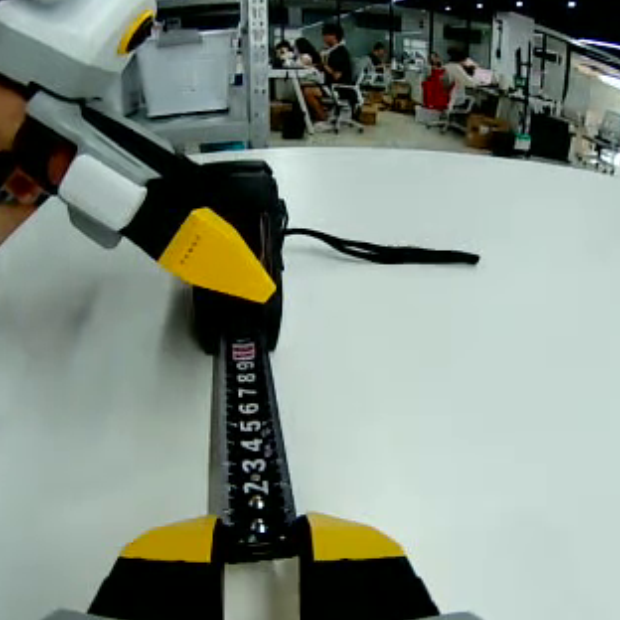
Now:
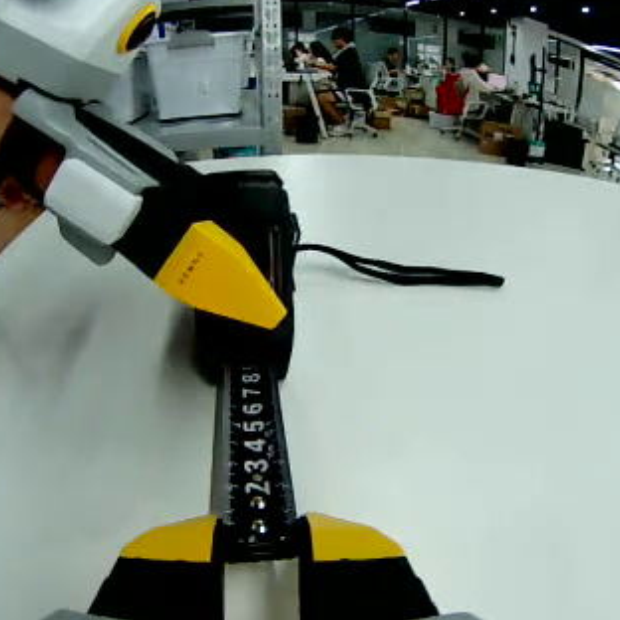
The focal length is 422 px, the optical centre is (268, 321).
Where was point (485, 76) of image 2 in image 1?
[471, 70]
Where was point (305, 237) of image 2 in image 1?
[292, 222]
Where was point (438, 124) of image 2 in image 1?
[423, 118]
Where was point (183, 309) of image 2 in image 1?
[182, 287]
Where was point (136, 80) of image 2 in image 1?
[125, 78]
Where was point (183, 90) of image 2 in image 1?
[172, 87]
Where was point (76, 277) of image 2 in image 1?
[78, 262]
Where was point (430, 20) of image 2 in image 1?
[416, 16]
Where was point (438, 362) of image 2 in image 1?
[421, 333]
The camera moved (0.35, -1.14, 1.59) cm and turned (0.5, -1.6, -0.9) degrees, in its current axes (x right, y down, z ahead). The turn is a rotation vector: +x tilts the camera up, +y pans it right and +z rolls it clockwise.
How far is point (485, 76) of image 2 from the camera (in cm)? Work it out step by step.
Match in image 1: (471, 70)
Lens distortion: too large to triangulate
Depth by eye ≈ 406.1 cm
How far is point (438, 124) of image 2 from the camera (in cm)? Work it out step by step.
Match in image 1: (423, 118)
Lens distortion: too large to triangulate
Depth by eye ≈ 462.6 cm
